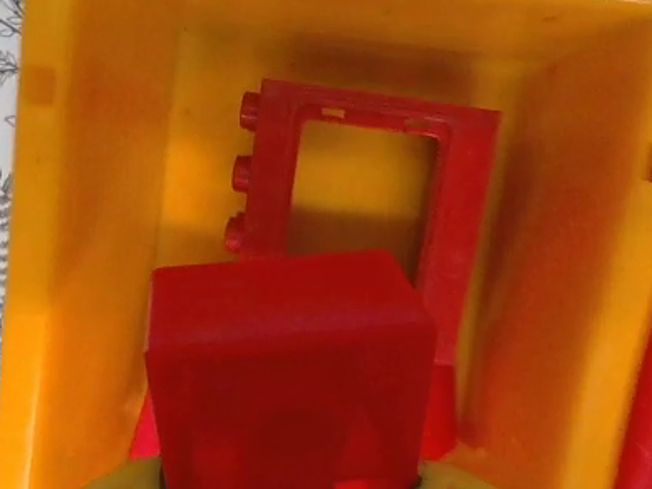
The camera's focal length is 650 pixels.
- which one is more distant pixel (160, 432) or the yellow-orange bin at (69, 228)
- the yellow-orange bin at (69, 228)
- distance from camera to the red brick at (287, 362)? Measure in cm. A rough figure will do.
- approx. 7cm
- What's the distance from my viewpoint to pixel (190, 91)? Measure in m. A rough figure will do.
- approx. 0.19m
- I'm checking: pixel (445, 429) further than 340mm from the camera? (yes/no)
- no
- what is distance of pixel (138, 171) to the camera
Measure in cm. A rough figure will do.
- approx. 16cm
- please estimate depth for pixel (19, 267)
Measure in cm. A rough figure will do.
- approx. 12cm
